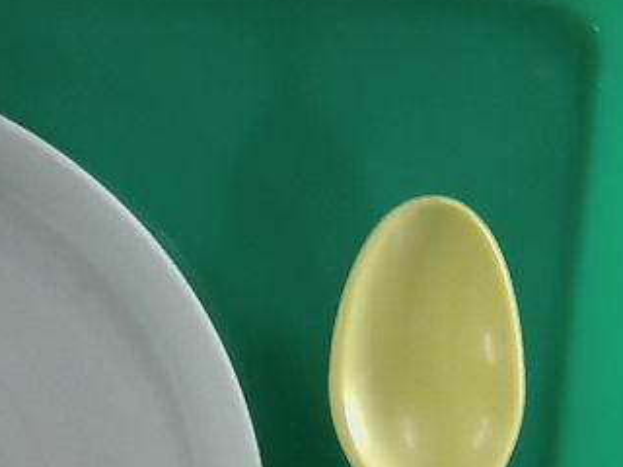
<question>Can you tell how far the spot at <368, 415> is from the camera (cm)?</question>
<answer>16.2 cm from the camera.</answer>
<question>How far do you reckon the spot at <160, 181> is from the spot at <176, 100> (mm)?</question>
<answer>Roughly 18 mm.</answer>
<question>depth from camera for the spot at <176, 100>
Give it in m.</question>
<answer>It's about 0.194 m away.</answer>
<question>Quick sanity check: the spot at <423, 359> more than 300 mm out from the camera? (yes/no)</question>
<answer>no</answer>
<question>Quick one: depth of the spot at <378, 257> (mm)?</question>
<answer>Roughly 169 mm.</answer>
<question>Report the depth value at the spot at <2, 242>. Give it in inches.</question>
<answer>Depth: 7.3 in.</answer>
